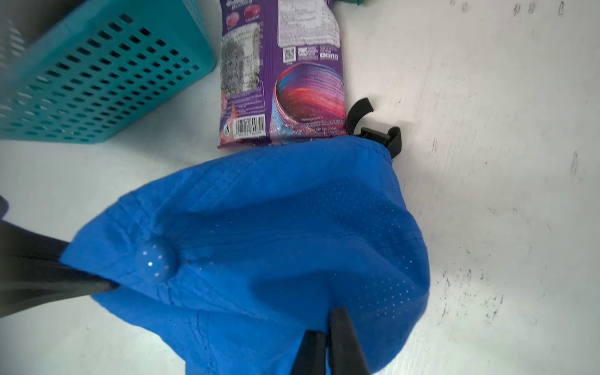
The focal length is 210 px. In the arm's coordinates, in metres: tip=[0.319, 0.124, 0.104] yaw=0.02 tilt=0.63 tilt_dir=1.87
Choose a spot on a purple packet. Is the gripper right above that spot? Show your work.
Purple packet: pixel (281, 64)
Spot straight below the gripper: (313, 314)
Gap right in the image ≈ -0.044 m
Gap up in the image ≈ 0.174 m
Image right, in the arm's axes = (cos(yaw), sin(yaw)) = (cos(0.02), sin(0.02)) = (1.000, 0.020)
Image up, in the arm's axes = (-sin(yaw), cos(yaw)) = (-0.020, 1.000)
Move = gap right × image right + gap up × image up = -0.044 × (1.000, 0.020) + 0.174 × (-0.020, 1.000) = (-0.047, 0.173) m
Goal = tip + move = (0.319, 0.124) + (-0.047, 0.173) = (0.272, 0.297) m
Distance to move = √((-0.047)² + 0.173²) = 0.179 m
Lined up (within 0.02 m)? 0.179 ≥ 0.02, so no
